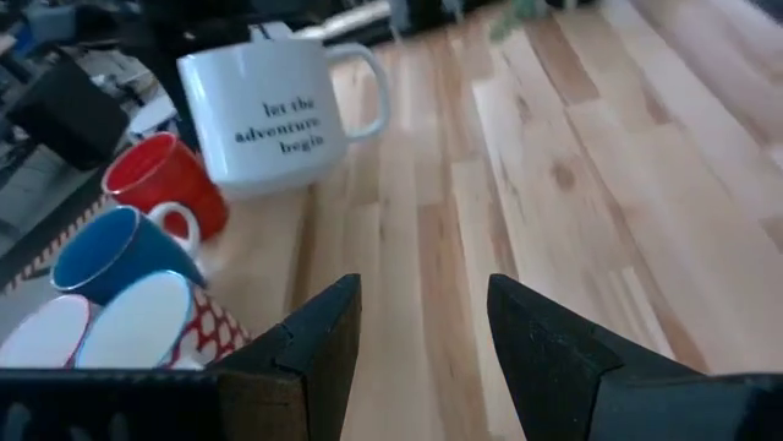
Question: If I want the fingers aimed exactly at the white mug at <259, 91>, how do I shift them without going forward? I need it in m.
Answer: You'd go 0.092 meters left and 0.049 meters up.

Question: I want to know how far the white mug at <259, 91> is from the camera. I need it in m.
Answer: Somewhere near 0.238 meters.

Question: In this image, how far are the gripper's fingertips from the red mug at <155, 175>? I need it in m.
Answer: Roughly 0.368 meters.

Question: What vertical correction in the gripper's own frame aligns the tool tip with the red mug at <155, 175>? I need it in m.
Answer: It's 0.031 meters down in the gripper's frame.

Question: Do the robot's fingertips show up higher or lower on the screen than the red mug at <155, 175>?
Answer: The robot's fingertips are lower in the image.

